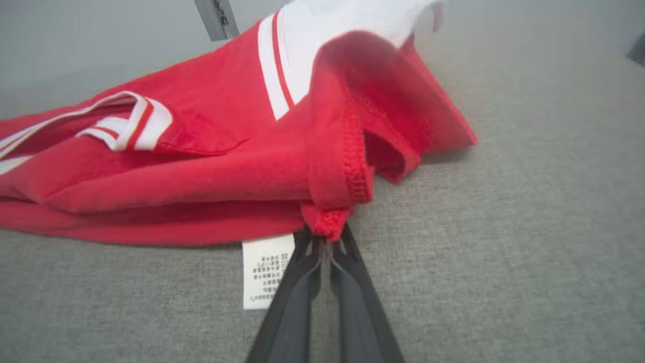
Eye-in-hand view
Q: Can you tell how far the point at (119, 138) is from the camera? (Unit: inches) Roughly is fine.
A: 5 inches
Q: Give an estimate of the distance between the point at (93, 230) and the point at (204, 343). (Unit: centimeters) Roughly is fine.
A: 9 centimeters
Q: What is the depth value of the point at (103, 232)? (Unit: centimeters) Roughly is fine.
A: 12 centimeters
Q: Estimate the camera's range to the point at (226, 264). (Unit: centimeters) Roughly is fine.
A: 11 centimeters
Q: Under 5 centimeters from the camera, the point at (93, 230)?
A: no
